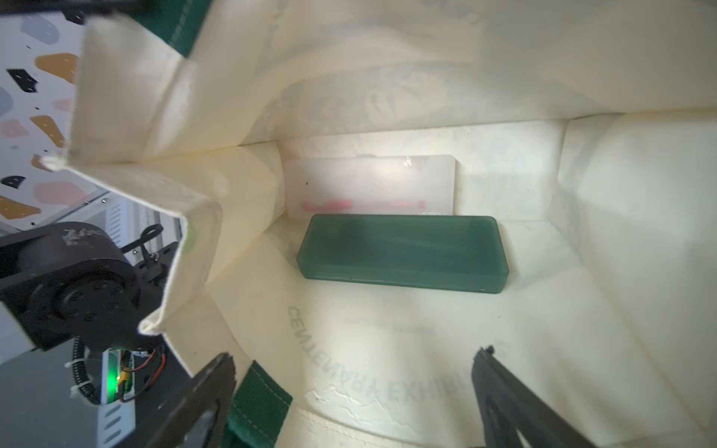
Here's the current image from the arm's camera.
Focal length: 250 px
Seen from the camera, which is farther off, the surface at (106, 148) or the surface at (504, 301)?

The surface at (504, 301), it's more distant.

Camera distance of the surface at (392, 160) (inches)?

Close to 10.7 inches.

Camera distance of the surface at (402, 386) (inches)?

7.1 inches.

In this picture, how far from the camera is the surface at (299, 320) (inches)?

Roughly 8.7 inches.

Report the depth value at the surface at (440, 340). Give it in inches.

Looks like 7.9 inches.

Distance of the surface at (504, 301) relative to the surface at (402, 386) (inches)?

Estimated: 4.3 inches.

